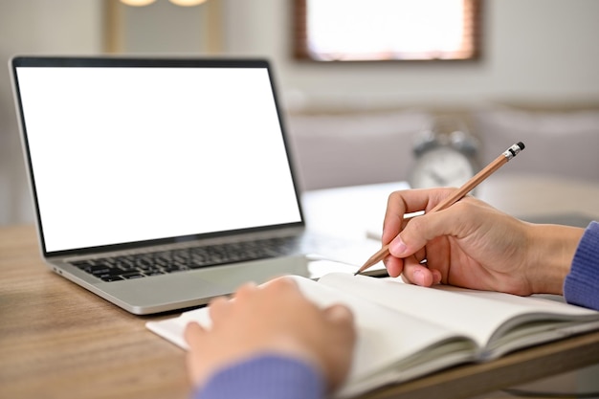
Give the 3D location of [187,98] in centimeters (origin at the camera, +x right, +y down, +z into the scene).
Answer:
(-17, -15, 117)

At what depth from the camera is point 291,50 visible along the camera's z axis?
10.5 ft

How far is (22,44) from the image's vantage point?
9.04 ft

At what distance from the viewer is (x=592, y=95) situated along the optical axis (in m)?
3.90

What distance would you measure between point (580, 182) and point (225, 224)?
1.22 m

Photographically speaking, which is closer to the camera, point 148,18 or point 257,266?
point 257,266

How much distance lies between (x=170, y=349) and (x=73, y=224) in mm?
406

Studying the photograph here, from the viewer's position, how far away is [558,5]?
386 cm

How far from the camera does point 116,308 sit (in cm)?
79

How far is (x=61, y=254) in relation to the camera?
993 mm

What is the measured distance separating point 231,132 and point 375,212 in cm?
40

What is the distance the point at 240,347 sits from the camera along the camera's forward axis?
53 cm

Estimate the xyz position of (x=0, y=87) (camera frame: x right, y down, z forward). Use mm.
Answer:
(-1039, -389, 2738)

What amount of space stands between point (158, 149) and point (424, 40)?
8.40 ft

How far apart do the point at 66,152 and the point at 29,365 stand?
0.47 metres

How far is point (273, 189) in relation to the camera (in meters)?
1.19

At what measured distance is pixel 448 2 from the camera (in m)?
3.51

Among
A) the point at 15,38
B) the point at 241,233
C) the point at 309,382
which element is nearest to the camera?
the point at 309,382

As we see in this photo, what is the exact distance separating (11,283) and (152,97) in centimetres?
36

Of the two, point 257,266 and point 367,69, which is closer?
point 257,266

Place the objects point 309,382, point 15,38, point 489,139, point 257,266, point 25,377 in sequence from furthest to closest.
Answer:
point 489,139, point 15,38, point 257,266, point 25,377, point 309,382

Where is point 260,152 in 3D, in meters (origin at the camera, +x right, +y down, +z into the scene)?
(-0.06, -0.07, 1.20)

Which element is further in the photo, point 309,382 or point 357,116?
point 357,116
